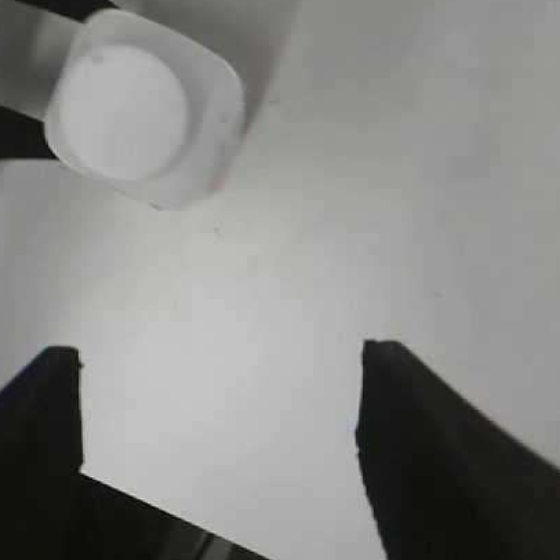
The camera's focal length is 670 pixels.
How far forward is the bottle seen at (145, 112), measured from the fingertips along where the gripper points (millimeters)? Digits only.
95
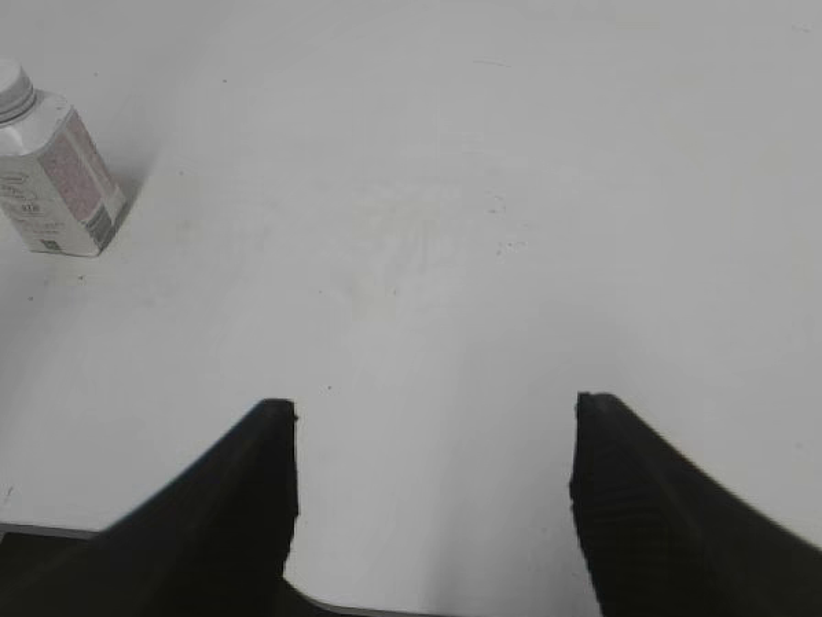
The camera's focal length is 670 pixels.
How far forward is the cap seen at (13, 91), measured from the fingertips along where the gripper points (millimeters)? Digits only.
283
